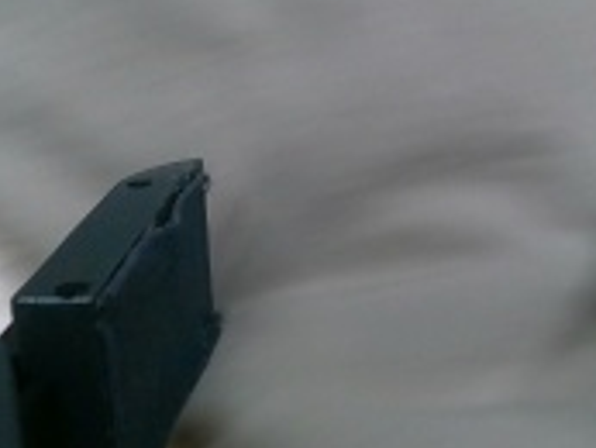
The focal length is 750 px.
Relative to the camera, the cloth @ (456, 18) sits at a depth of 4.7 inches.
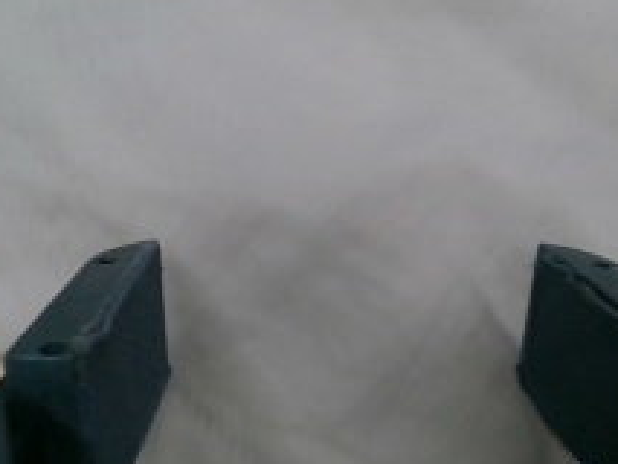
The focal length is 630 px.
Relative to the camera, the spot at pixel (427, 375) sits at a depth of 4.0 inches.
